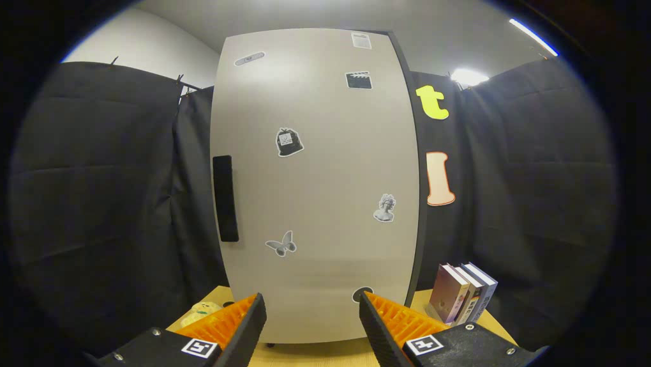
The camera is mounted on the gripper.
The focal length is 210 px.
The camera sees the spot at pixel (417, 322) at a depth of 0.083 metres.
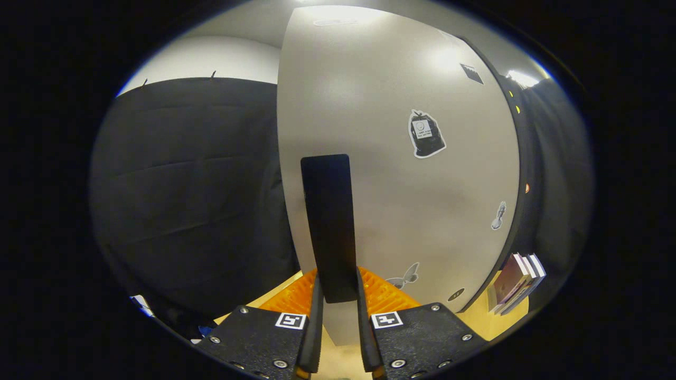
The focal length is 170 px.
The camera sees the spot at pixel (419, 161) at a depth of 0.151 metres.
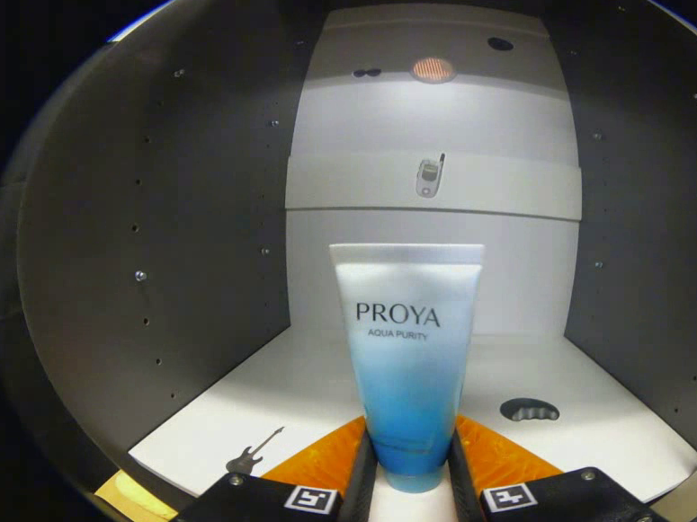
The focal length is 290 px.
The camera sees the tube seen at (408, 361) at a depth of 0.082 metres.
